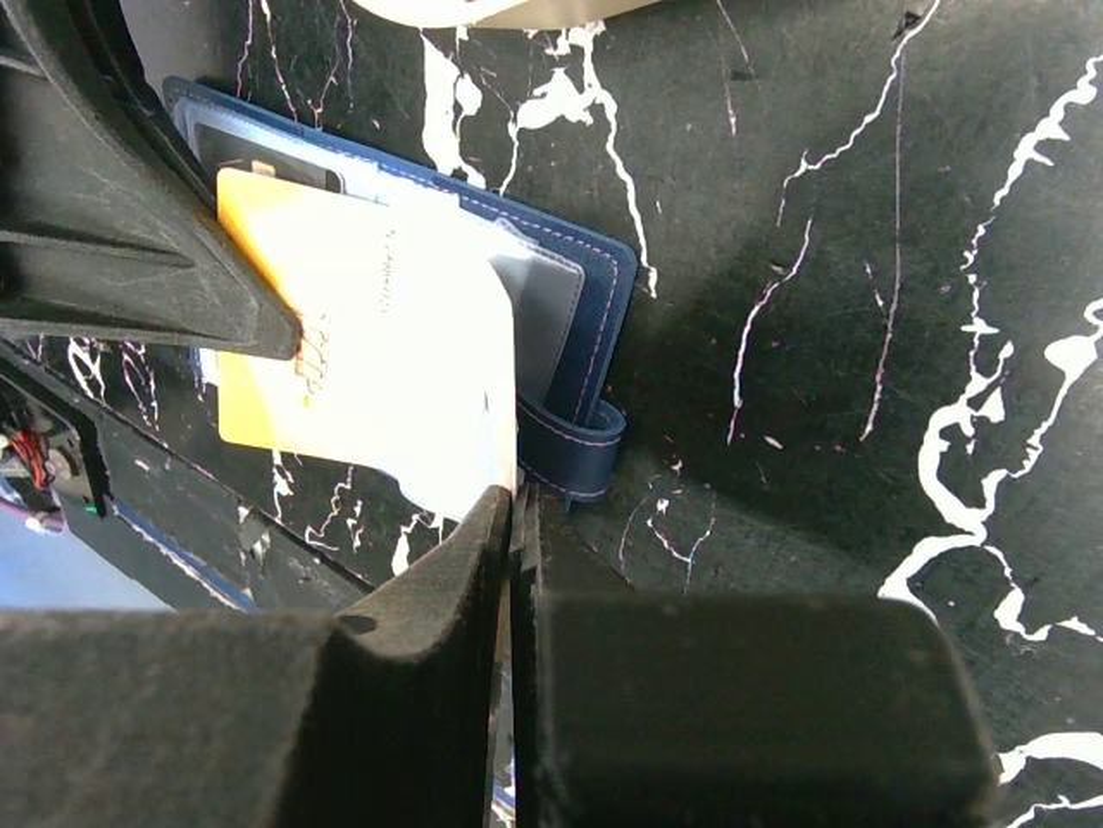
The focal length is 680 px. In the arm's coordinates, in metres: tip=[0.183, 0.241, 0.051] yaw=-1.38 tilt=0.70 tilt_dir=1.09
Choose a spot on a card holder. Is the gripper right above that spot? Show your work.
Card holder: pixel (569, 430)
Going straight down, the gripper lands at: (578, 446)
Error right in the image ≈ -0.002 m
Error up in the image ≈ 0.004 m
Image right, in the arm's axes = (cos(yaw), sin(yaw)) = (cos(-1.38), sin(-1.38)) = (0.190, -0.982)
Image up, in the arm's axes = (-sin(yaw), cos(yaw)) = (0.982, 0.190)
Move = error right * image right + error up * image up = -0.002 * (0.190, -0.982) + 0.004 * (0.982, 0.190) = (0.004, 0.003) m
New position = tip + move = (0.183, 0.241) + (0.004, 0.003) = (0.187, 0.244) m
Length of the move = sqrt(0.004^2 + 0.003^2) = 0.005 m
Lined up (within 0.02 m)? 0.005 < 0.02, so yes
